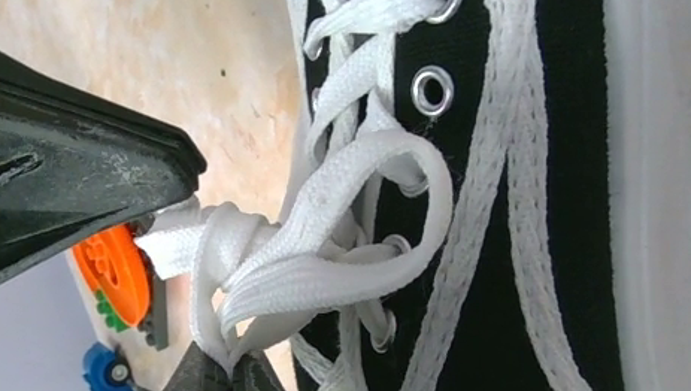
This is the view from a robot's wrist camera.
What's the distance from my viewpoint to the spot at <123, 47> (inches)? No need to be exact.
14 inches
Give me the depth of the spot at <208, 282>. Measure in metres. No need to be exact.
0.13 metres
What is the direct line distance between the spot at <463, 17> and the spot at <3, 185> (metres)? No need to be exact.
0.11 metres
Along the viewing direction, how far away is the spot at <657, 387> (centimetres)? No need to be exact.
12 centimetres
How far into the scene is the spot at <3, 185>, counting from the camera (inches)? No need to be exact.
6 inches
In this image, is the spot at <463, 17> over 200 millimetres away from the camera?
no
